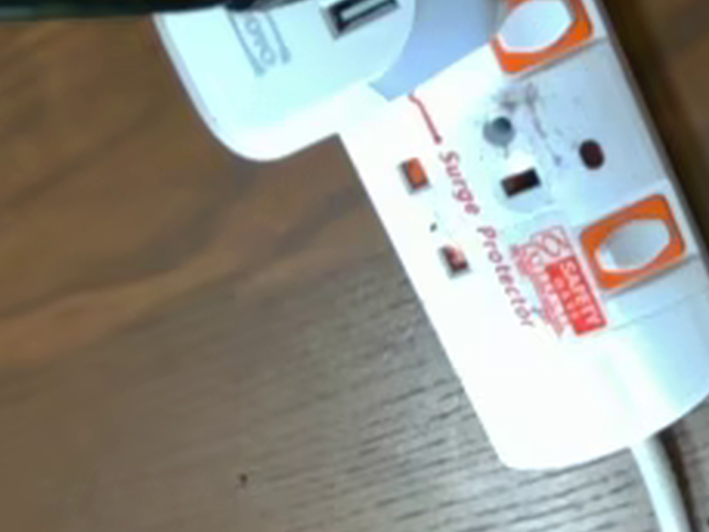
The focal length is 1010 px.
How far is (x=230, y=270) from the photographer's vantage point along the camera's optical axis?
28.9cm

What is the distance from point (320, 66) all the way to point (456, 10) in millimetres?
29

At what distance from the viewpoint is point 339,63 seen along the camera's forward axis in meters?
0.196

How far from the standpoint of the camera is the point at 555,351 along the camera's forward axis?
238 millimetres

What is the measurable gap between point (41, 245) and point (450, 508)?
0.471 feet

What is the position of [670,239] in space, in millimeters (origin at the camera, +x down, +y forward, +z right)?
(-6, 225, 72)

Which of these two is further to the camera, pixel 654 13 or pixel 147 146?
pixel 147 146

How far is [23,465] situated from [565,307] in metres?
0.197

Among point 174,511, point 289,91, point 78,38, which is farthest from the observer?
point 174,511

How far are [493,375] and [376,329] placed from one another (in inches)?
1.80

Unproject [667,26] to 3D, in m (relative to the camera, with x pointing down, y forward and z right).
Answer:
(-0.056, 0.229, 0.073)

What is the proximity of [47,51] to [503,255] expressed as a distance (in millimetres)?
141

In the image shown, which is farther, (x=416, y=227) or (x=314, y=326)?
(x=314, y=326)

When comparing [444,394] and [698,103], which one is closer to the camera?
[698,103]

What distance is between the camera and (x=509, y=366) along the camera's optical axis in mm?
243

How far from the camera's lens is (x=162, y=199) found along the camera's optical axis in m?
0.288

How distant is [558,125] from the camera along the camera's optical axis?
22.0 centimetres

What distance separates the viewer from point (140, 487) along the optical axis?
1.073 feet

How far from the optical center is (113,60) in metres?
0.277

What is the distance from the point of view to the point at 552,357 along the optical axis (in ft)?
0.783

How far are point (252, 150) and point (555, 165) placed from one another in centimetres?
6.7

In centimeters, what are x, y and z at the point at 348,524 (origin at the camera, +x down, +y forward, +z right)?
(7.8, 30.8, -0.1)

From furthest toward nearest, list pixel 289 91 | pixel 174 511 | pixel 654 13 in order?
pixel 174 511
pixel 654 13
pixel 289 91
